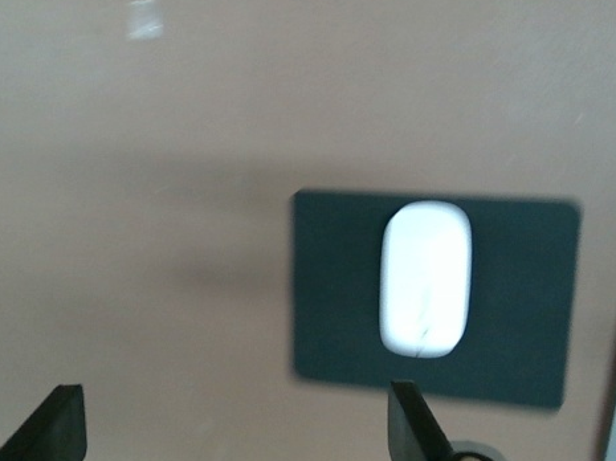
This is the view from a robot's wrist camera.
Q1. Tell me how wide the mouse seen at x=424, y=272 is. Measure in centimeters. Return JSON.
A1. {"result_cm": 6.4}

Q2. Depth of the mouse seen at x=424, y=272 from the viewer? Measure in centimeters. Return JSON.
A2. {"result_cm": 38.2}

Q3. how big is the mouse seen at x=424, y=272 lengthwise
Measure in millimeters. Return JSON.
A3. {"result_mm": 122}

